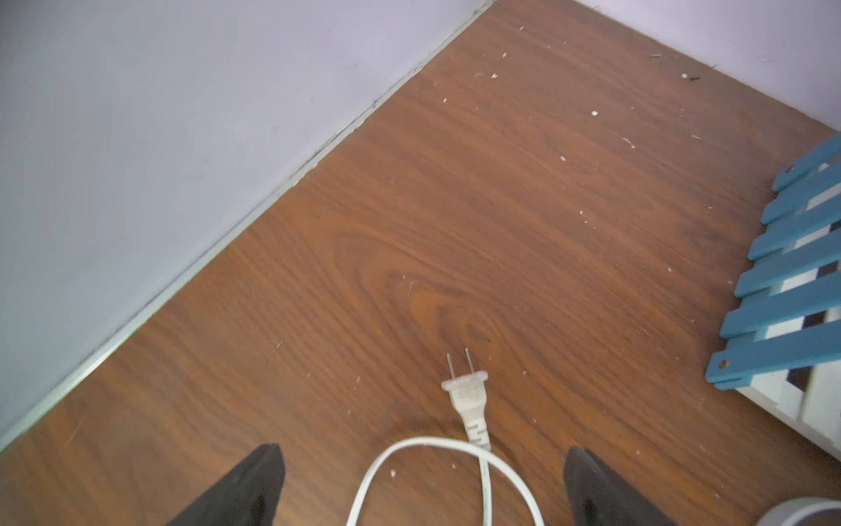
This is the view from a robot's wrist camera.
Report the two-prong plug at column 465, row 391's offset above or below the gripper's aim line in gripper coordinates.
2.5 in down
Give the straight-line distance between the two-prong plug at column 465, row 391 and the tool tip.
4.1 in
